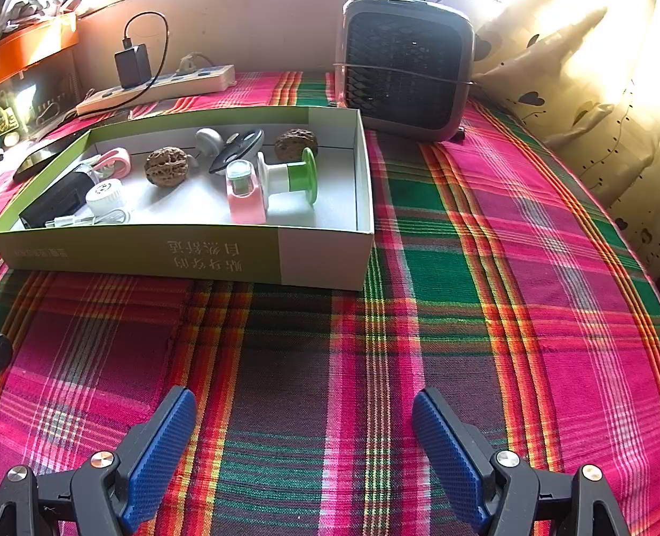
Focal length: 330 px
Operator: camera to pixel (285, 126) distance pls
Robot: roughly 23.5 cm
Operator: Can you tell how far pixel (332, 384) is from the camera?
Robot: roughly 12.1 cm
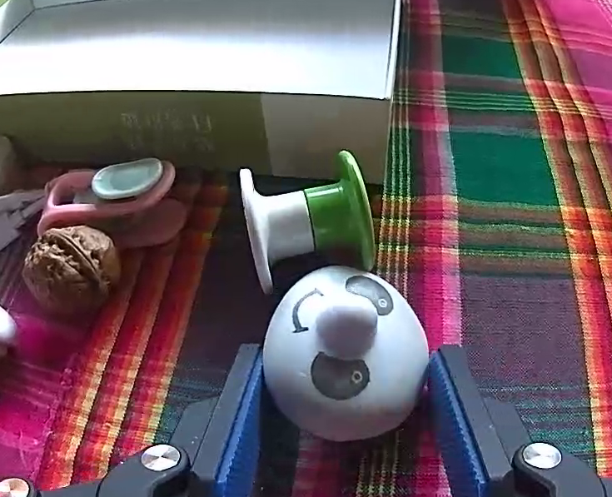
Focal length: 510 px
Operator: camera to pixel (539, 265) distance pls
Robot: roughly 14.4 cm
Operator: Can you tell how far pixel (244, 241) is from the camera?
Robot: roughly 15.7 cm
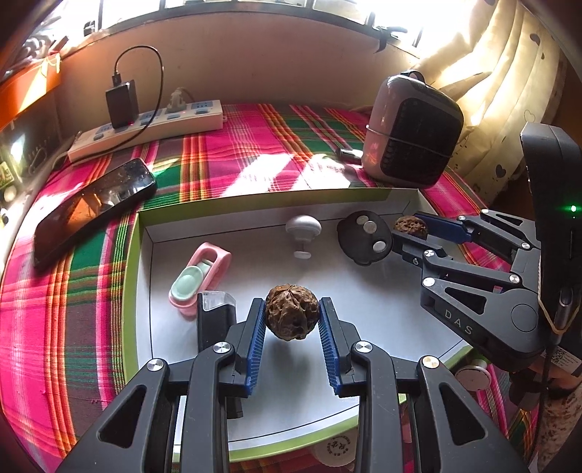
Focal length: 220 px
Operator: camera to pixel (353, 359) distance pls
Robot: roughly 7.4 cm
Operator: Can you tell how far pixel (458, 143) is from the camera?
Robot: roughly 49.1 cm
